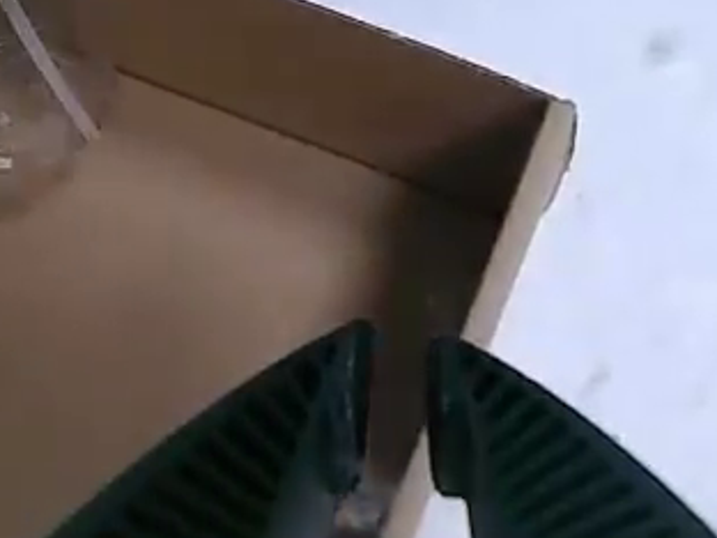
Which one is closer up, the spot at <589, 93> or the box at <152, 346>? The box at <152, 346>
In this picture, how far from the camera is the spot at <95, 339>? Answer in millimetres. 256 millimetres
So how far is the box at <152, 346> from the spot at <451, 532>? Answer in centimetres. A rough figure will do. 8 centimetres
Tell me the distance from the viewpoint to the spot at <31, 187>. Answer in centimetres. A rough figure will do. 27 centimetres
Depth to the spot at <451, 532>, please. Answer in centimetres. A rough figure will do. 23 centimetres
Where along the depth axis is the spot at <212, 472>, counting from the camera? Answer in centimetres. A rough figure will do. 11 centimetres
